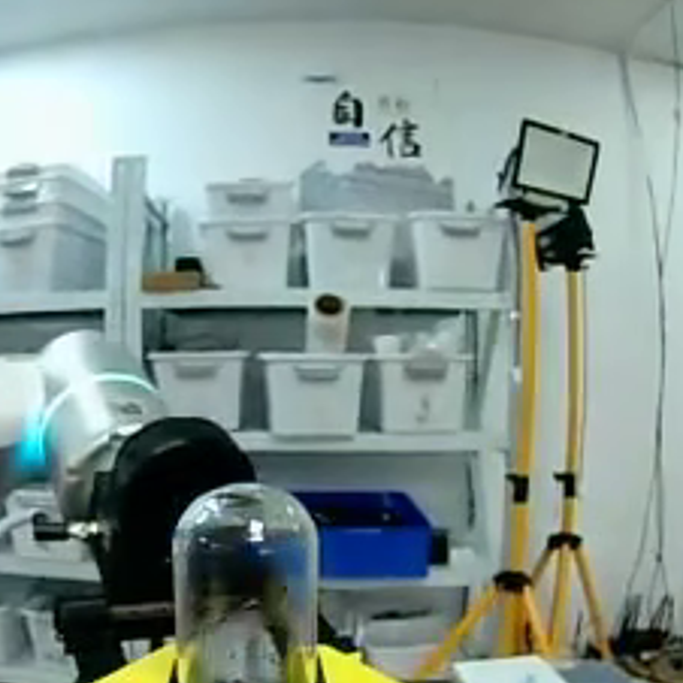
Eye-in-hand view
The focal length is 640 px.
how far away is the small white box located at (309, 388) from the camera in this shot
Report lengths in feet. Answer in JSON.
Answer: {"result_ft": 5.7}
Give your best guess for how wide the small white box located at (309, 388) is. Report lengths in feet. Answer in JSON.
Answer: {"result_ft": 0.9}
